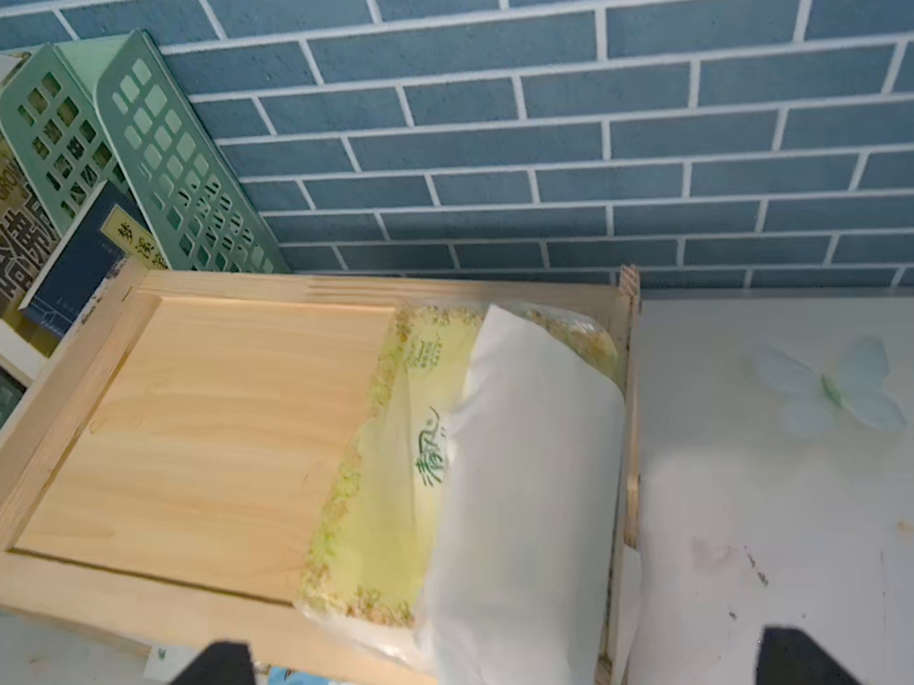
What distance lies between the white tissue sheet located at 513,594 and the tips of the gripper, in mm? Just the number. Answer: 98
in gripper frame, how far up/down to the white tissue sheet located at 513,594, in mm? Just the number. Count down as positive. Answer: 69
